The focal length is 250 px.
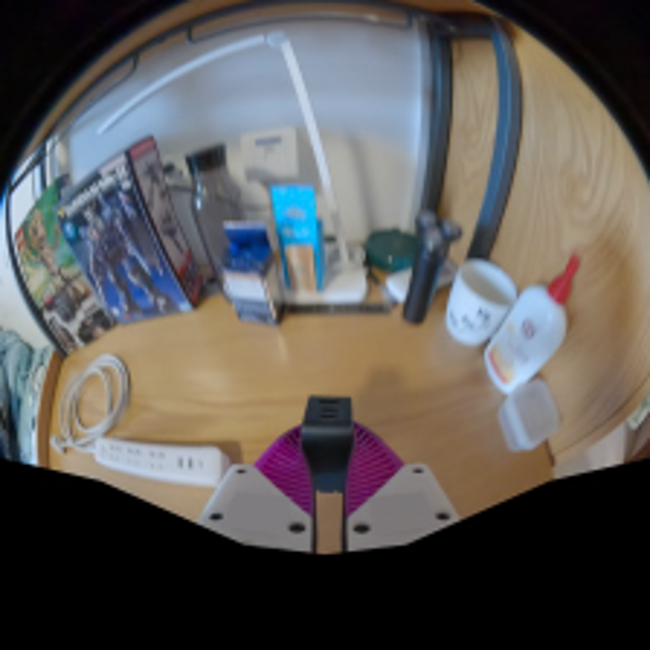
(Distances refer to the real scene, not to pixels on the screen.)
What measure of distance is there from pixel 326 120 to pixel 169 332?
1.497 feet

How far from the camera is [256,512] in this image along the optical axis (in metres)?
0.067

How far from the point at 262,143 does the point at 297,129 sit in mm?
78

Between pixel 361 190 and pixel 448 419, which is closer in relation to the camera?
pixel 448 419

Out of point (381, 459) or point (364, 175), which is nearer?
point (381, 459)

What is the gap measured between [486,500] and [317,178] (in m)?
0.566

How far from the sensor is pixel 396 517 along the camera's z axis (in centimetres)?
6.4

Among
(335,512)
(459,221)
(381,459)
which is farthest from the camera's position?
(459,221)

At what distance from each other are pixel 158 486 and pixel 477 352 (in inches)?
18.81

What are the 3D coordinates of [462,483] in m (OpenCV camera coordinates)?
(0.156, 0.181, 0.212)

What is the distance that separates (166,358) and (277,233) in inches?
10.02

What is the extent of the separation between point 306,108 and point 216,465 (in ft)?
1.370

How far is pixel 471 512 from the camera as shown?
0.185m

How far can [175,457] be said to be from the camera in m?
0.219

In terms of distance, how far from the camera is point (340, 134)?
0.357 metres

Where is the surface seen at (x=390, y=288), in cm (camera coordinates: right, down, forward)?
(10.3, -5.6, 39.2)

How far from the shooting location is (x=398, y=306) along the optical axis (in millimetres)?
391

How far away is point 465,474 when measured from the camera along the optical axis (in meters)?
0.219

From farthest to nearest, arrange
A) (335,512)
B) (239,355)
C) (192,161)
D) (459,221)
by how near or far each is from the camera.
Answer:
(459,221) → (239,355) → (192,161) → (335,512)

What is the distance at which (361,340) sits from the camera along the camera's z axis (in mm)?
351

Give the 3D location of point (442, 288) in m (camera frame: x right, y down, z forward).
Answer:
(0.207, -0.063, 0.414)

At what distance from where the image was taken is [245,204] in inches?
16.80

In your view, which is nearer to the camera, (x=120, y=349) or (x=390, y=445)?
(x=390, y=445)
